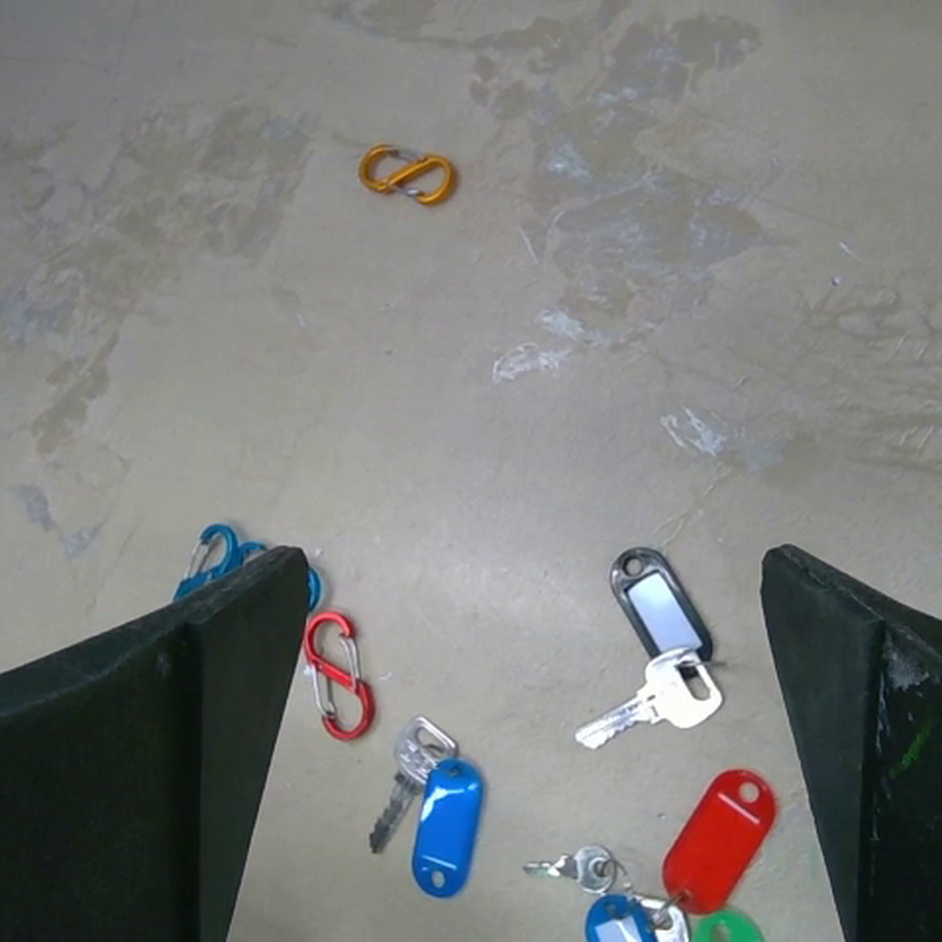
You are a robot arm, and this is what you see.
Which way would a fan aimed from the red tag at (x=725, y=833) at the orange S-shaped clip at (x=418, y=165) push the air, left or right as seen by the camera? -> Left
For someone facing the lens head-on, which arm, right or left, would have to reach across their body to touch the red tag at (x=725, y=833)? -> Right
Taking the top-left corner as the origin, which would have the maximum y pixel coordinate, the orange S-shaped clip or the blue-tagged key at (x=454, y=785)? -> The blue-tagged key
